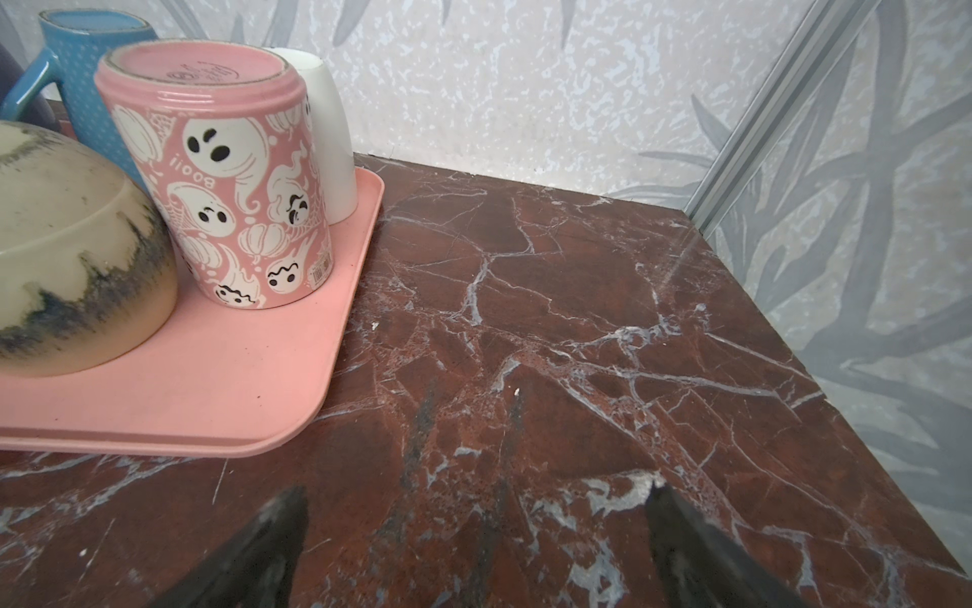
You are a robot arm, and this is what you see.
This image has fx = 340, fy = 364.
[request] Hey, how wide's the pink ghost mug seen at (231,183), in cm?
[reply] 8.6 centimeters
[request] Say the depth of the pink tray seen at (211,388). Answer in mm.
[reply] 181 millimeters
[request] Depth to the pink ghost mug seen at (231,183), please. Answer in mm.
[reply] 166 millimeters
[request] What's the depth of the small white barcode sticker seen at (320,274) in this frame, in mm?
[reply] 235 millimeters
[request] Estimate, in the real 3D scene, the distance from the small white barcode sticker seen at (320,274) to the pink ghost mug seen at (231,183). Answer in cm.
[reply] 7.9 centimeters
